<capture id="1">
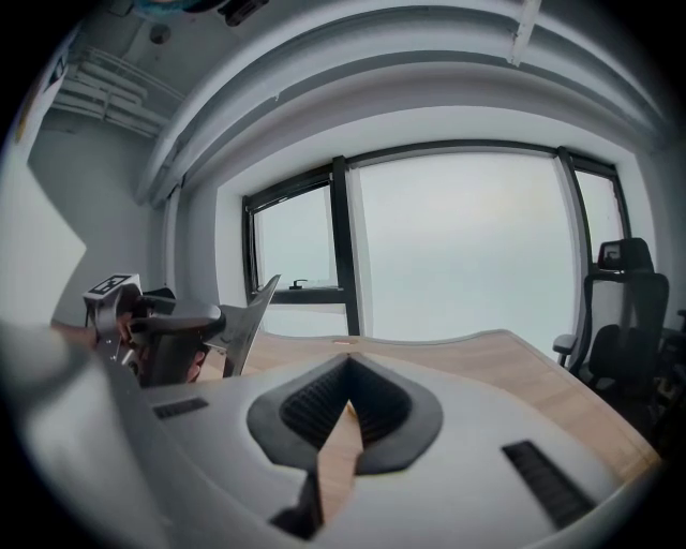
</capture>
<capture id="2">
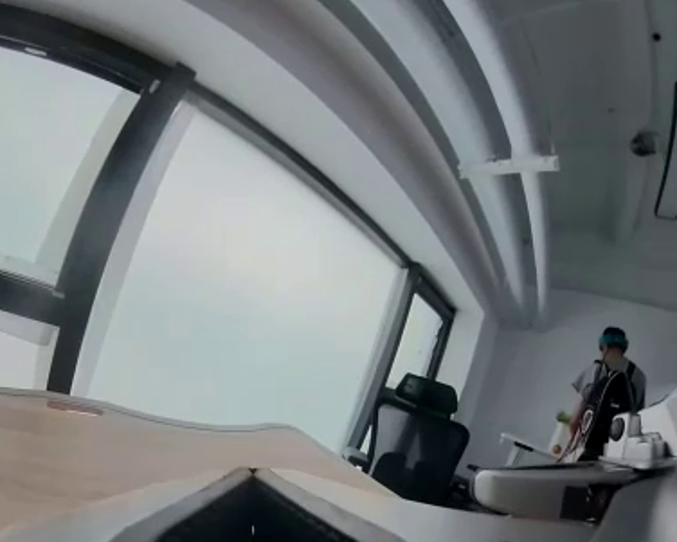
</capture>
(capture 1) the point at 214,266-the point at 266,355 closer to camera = The point at 266,355.
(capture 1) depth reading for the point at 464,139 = 0.710 m.
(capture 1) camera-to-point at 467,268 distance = 0.811 m.
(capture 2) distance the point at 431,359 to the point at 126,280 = 2.406 m.
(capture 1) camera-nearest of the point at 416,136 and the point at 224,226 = The point at 416,136.
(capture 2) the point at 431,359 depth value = 2.413 m.
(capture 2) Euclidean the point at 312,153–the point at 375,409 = 1.289 m.
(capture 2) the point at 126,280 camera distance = 0.711 m.
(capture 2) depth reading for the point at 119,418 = 0.377 m.
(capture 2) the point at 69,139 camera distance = 0.570 m.
